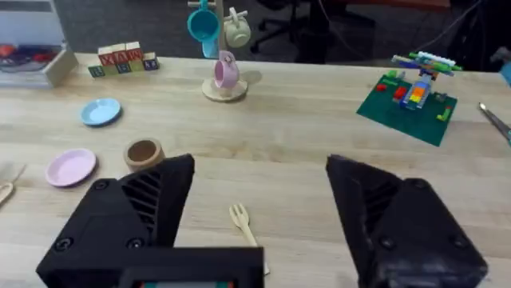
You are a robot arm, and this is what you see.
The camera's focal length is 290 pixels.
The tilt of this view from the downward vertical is 41°.
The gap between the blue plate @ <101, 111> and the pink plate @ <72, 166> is 6.7 centimeters.
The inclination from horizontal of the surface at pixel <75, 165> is 2°.
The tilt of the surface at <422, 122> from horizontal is 1°.
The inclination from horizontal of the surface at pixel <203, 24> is 88°.
